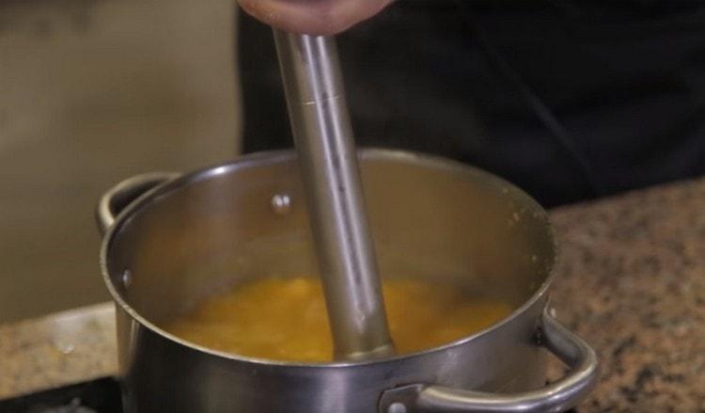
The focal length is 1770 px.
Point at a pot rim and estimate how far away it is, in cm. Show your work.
Location: (291, 155)
Opposite edges: (103, 249), (555, 242)
Apparent size = √((555 − 103)² + (249 − 242)²) = 452 px
Physical size ≈ 26.7 cm
Depth = focal length × physical size / apparent size = 1770 × 26.7 / 452 = 104.6 cm
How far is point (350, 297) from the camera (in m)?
0.937
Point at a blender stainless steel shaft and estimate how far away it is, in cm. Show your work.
Location: (334, 196)
Opposite edges: (303, 35), (365, 357)
Apparent size = √((365 − 303)² + (357 − 35)²) = 328 px
Physical size ≈ 17.1 cm
Depth = focal length × physical size / apparent size = 1770 × 17.1 / 328 = 92.3 cm
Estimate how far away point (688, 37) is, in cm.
129.7
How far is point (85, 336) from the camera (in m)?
1.135
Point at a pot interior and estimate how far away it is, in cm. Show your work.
Location: (278, 244)
Opposite edges: (109, 240), (549, 225)
Apparent size = √((549 − 109)² + (240 − 225)²) = 440 px
Physical size ≈ 26.6 cm
Depth = focal length × physical size / apparent size = 1770 × 26.6 / 440 = 107.0 cm
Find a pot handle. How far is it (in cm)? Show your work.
Location: (127, 196)
Opposite edges: (96, 217), (176, 172)
Apparent size = √((176 − 96)² + (217 − 172)²) = 92 px
Physical size ≈ 5.6 cm
Depth = focal length × physical size / apparent size = 1770 × 5.6 / 92 = 107.7 cm
